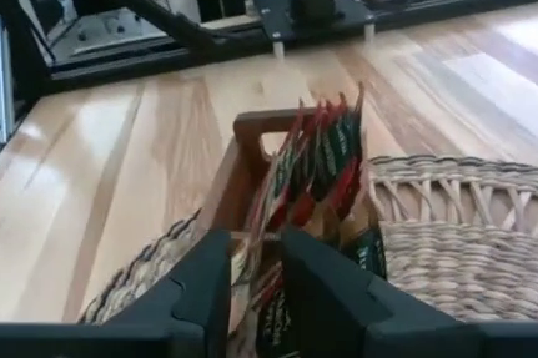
the basket near column 499, row 227 sideways distance from gripper: 14.5 cm to the right
remaining stroke from the gripper tips to the basket near column 499, row 227: 10.0 cm
